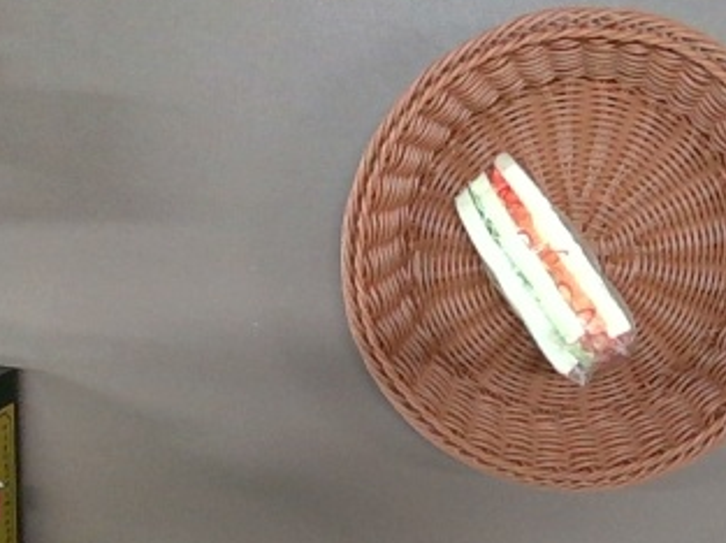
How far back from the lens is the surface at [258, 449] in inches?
Approximately 25.4 inches.
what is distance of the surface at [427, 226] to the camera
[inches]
The surface at [427, 226] sits about 23.5 inches away.
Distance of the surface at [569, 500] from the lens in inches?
I'd say 24.4 inches.
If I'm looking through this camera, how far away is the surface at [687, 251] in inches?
The surface at [687, 251] sits about 22.6 inches away.
